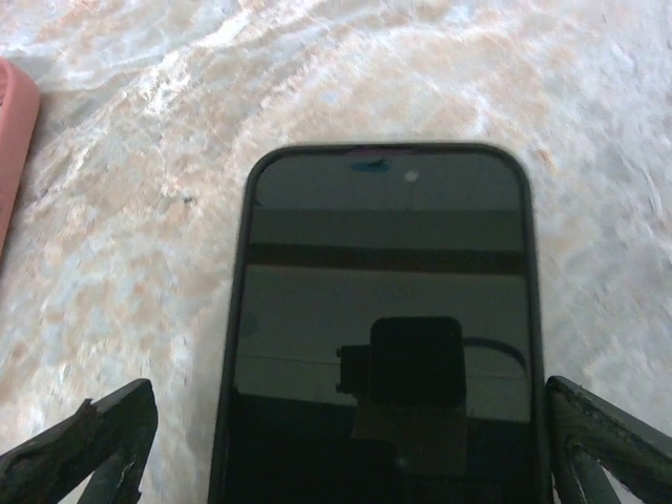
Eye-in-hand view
To be in line with the pink phone case at <19, 93>, the fingertips should slide 11 cm left.
The forward offset of the pink phone case at <19, 93> from the gripper's fingertips along the tool axis is 7 cm.
